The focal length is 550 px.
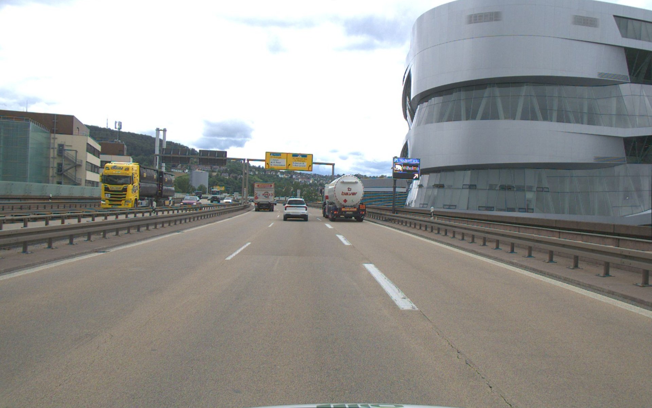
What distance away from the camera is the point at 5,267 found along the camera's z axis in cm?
1113

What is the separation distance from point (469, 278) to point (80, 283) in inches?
292

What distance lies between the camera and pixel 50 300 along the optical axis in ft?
26.9

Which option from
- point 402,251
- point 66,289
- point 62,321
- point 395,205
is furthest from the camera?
point 395,205

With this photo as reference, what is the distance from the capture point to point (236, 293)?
355 inches

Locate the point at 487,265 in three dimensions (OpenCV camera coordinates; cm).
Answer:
(386, 153, 1355)

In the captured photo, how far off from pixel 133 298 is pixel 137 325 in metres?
1.99

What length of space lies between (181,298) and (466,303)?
4427mm

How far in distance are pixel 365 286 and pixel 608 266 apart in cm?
637

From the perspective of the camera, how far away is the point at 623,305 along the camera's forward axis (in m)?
8.38

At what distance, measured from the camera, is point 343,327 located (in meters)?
6.73

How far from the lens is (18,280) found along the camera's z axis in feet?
32.7

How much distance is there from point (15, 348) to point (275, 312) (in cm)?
314

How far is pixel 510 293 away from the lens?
9336 millimetres

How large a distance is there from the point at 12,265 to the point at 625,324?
11.5 meters

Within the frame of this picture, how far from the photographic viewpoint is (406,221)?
1340 inches

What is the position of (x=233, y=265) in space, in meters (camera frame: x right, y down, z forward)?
(-2.28, 1.44, 12.82)

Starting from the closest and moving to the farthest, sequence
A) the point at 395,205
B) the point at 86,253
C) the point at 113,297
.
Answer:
the point at 113,297
the point at 86,253
the point at 395,205

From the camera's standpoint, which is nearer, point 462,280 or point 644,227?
point 462,280

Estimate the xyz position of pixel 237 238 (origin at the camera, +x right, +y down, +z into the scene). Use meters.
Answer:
(-3.69, 1.42, 21.48)

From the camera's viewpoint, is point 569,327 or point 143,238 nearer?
point 569,327

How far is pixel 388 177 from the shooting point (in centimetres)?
4208

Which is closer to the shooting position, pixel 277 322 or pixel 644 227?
pixel 277 322
